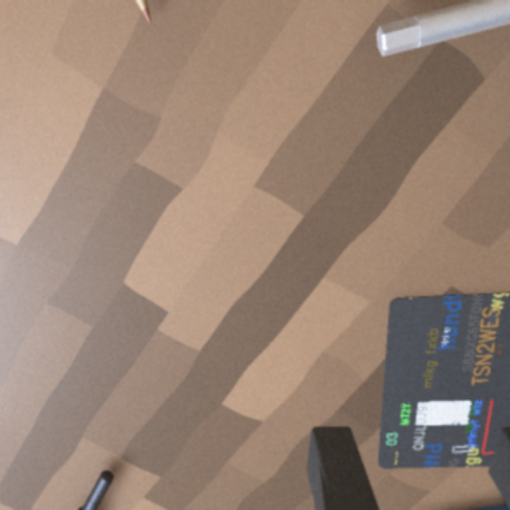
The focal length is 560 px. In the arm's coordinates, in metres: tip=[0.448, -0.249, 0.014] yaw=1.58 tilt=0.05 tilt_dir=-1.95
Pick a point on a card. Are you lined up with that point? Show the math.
Card: pixel (452, 377)
Where the gripper would land: (330, 244)
Offset right in the picture ≈ 0.053 m
Offset up in the picture ≈ -0.057 m
Picture right, in the arm's axes = (cos(yaw), sin(yaw)) = (cos(1.58), sin(1.58)) = (-0.009, 1.000)
Picture up, in the arm's axes = (-sin(yaw), cos(yaw)) = (-1.000, -0.009)
Move = offset right × picture right + offset up × picture up = 0.053 × (-0.009, 1.000) + (-0.057) × (-1.000, -0.009) = (0.057, 0.054) m
New position = tip + move = (0.448, -0.249) + (0.057, 0.054) = (0.505, -0.195) m
Length of the move = √(0.057² + 0.054²) = 0.079 m
Lined up (within 0.02 m)? 0.079 ≥ 0.02, so no
